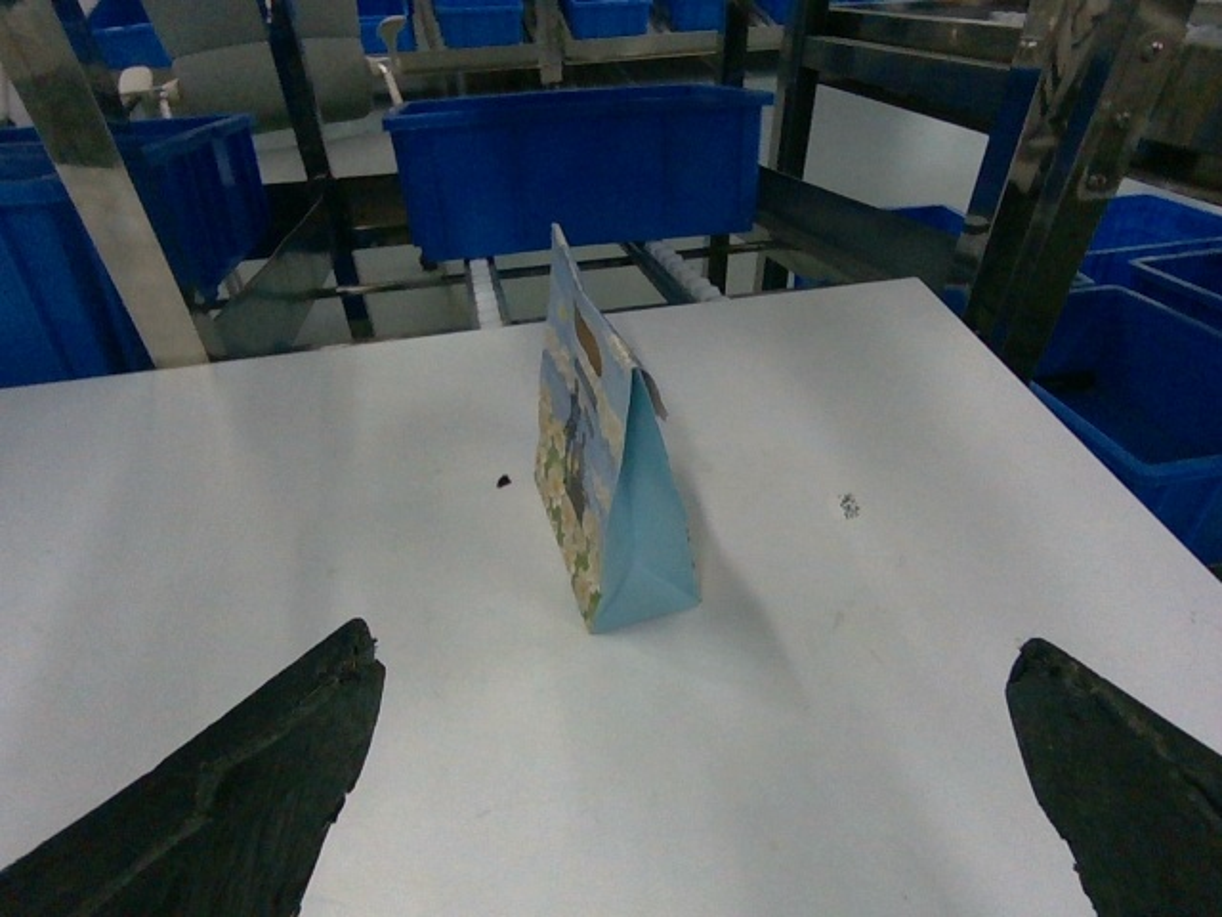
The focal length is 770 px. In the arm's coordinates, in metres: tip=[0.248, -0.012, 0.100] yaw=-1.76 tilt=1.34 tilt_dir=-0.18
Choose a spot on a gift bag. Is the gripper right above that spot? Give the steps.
Gift bag: pixel (617, 516)
Where the gripper would land: below the image
Offset right in the image ≈ -0.023 m
Offset up in the image ≈ 0.166 m
Image right, in the arm's axes = (cos(yaw), sin(yaw)) = (cos(-1.76), sin(-1.76)) = (-0.188, -0.982)
Image up, in the arm's axes = (-sin(yaw), cos(yaw)) = (0.982, -0.188)
Move = offset right * image right + offset up * image up = -0.023 * (-0.188, -0.982) + 0.166 * (0.982, -0.188) = (0.167, -0.009) m
Goal = tip + move = (0.248, -0.012) + (0.167, -0.009) = (0.415, -0.021) m
Distance to move = sqrt(0.167^2 + (-0.009)^2) = 0.167 m
Lined up (within 0.02 m)? 0.167 >= 0.02, so no
